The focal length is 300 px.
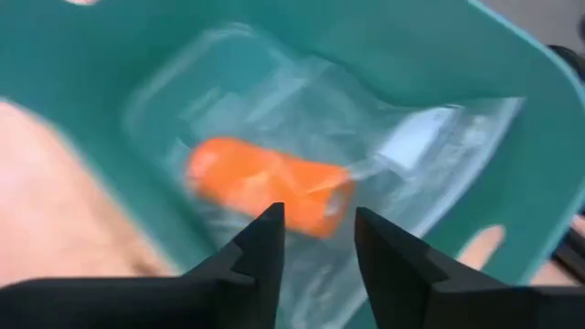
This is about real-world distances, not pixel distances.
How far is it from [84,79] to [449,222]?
252mm

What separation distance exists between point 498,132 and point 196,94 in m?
0.218

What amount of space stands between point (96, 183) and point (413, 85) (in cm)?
25.2

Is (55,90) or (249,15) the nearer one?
(55,90)

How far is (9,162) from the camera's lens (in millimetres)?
246

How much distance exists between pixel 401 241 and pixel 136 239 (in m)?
0.214

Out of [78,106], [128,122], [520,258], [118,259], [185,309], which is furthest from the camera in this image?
[128,122]

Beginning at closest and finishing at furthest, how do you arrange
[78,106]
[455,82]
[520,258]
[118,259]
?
[520,258]
[455,82]
[78,106]
[118,259]

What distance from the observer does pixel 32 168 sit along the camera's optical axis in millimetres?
244

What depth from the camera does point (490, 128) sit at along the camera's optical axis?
0.151 metres

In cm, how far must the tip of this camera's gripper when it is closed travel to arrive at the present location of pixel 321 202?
5.9

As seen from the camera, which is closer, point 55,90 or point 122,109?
point 55,90

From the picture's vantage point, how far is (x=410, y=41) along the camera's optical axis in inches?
6.66

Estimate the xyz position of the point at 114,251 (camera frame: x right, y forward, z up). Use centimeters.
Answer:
(-13.7, 22.4, -6.6)

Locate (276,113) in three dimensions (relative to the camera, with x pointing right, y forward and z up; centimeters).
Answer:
(-1.5, 24.4, 4.2)

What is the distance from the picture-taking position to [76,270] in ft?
0.727

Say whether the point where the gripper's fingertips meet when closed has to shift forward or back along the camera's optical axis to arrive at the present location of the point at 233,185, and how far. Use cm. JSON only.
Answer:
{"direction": "forward", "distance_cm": 7.5}

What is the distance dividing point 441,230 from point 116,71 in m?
0.251

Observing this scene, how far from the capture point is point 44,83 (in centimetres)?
17.9

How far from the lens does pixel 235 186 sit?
0.183 metres

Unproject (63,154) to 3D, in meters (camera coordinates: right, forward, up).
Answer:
(-0.194, 0.247, 0.009)

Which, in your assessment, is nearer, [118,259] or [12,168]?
[118,259]

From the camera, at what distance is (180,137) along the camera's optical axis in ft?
0.799

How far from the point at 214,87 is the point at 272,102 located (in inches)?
2.11

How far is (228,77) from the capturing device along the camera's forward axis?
0.256 metres

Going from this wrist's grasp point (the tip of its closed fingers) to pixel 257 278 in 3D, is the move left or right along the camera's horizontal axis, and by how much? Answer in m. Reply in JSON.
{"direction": "left", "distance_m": 0.018}

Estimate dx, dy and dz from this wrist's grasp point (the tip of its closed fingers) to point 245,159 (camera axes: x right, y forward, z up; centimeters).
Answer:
(-4.1, 7.9, 2.2)
